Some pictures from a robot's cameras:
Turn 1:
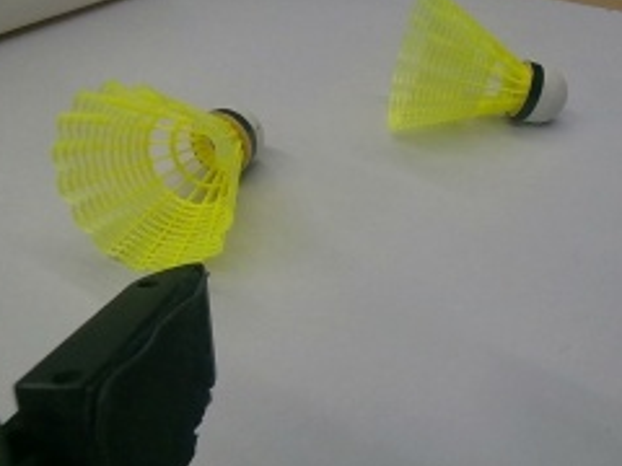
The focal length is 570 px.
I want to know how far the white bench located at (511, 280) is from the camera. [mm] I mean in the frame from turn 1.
184
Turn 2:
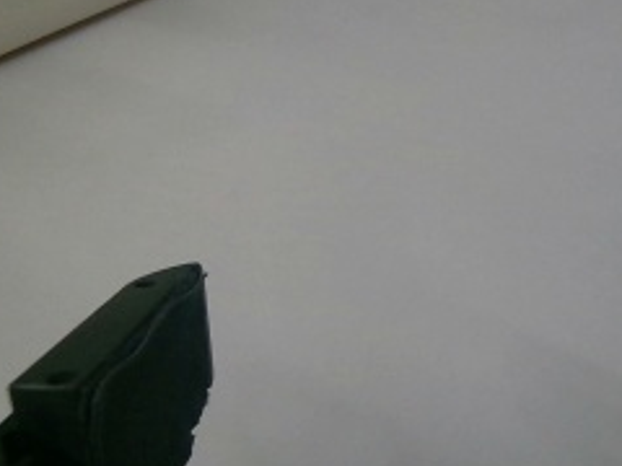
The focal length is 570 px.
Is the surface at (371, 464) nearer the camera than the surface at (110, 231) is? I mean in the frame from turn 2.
Yep.
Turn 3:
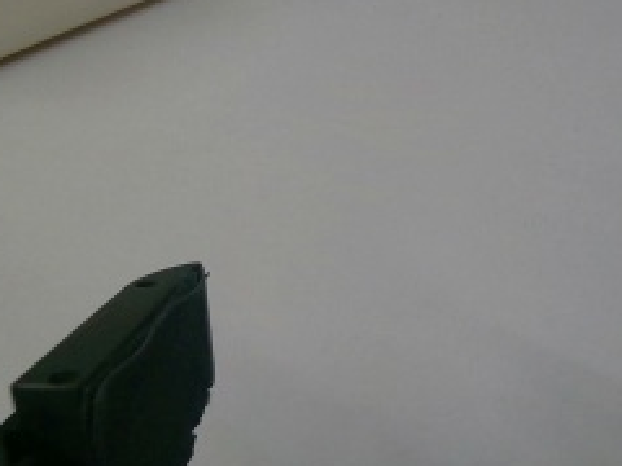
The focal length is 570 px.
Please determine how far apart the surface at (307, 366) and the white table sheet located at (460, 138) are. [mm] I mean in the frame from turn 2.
126
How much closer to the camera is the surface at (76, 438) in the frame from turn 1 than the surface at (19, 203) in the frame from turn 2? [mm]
180
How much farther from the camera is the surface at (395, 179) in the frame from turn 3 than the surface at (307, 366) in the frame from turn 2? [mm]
63
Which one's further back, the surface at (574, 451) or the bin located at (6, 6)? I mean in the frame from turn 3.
bin located at (6, 6)
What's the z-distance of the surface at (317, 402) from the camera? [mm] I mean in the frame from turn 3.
153
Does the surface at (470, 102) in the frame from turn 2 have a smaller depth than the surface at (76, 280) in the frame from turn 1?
Nope.
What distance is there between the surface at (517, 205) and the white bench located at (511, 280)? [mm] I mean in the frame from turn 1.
44
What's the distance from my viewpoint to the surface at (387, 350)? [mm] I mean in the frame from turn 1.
167
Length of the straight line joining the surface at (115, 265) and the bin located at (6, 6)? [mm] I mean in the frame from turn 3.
211
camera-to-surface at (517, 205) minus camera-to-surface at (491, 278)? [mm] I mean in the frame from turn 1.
30
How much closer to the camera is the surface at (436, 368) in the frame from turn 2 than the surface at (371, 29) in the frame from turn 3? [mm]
184
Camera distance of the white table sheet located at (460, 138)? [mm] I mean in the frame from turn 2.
236
